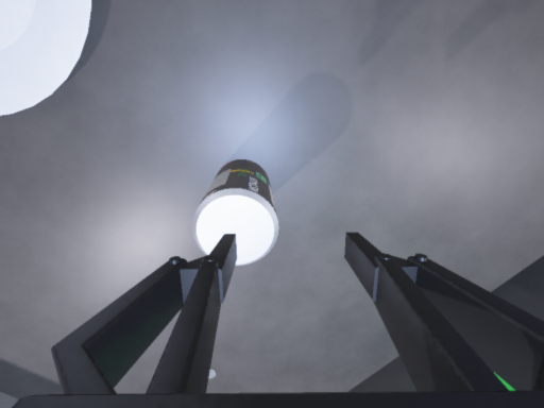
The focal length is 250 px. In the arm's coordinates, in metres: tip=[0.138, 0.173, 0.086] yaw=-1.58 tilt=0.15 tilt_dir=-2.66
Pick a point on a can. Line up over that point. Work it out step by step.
Can: pixel (238, 211)
Spot straight below the gripper: (271, 175)
Offset right in the picture ≈ -0.032 m
Offset up in the picture ≈ 0.005 m, after correcting for the viewing angle (in raw pixels, the point is below the landing spot)
Picture right, in the arm's axes = (cos(yaw), sin(yaw)) = (cos(-1.58), sin(-1.58)) = (-0.009, -1.000)
Picture up, in the arm's axes = (-sin(yaw), cos(yaw)) = (1.000, -0.009)
Move = offset right × picture right + offset up × picture up = -0.032 × (-0.009, -1.000) + 0.005 × (1.000, -0.009) = (0.005, 0.032) m
Goal = tip + move = (0.138, 0.173) + (0.005, 0.032) = (0.143, 0.205) m
Distance to move = √(0.005² + 0.032²) = 0.032 m
Already lined up (within 0.02 m)? 0.032 ≥ 0.02, so no
